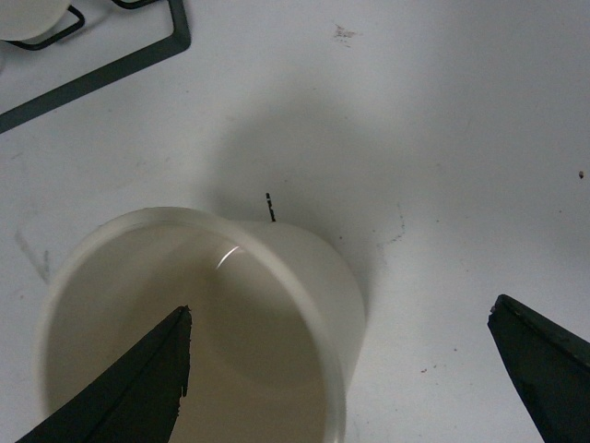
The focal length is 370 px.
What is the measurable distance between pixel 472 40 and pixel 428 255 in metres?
0.093

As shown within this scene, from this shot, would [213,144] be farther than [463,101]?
Yes

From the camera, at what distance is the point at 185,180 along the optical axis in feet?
0.629

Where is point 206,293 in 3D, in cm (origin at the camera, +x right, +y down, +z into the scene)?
(-4.5, 3.4, 18.4)

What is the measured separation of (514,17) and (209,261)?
17.1 centimetres

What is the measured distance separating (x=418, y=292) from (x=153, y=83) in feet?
0.564

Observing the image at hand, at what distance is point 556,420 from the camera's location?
78mm

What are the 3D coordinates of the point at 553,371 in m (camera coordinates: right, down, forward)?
(0.055, 0.031, 0.078)

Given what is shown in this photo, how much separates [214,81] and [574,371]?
18.2 centimetres

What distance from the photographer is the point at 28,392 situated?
0.739 feet

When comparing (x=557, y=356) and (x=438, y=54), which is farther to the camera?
(x=438, y=54)

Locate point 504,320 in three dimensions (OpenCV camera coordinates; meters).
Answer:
(0.053, 0.024, 0.092)

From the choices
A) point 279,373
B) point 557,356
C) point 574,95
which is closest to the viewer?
point 557,356

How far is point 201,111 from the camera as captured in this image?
0.189 metres

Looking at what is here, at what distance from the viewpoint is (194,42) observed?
190 mm

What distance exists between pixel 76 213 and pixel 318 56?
0.529 feet

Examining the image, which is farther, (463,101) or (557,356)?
(463,101)

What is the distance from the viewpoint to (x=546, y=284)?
0.481ft

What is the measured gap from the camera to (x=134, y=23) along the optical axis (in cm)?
19.8

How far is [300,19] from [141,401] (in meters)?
0.171

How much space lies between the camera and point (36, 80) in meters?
0.217

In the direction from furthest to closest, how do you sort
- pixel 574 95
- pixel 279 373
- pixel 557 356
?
pixel 279 373 → pixel 574 95 → pixel 557 356

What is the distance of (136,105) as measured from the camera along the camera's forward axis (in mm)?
200
